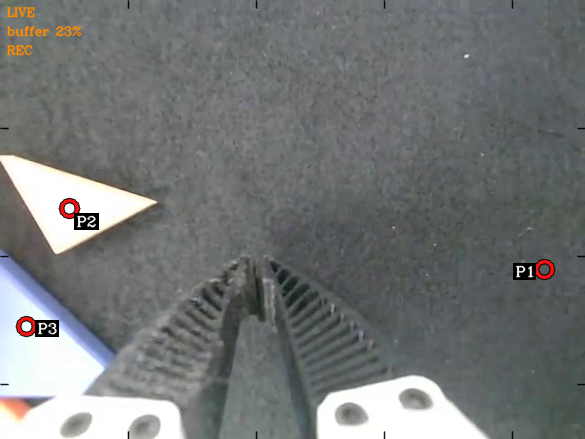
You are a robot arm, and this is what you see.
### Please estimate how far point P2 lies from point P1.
Roughly 15.5 cm.

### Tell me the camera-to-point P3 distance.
The camera is 13.4 cm from point P3.

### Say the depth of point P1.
13.7 cm.

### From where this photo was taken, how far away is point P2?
Its depth is about 13.3 cm.

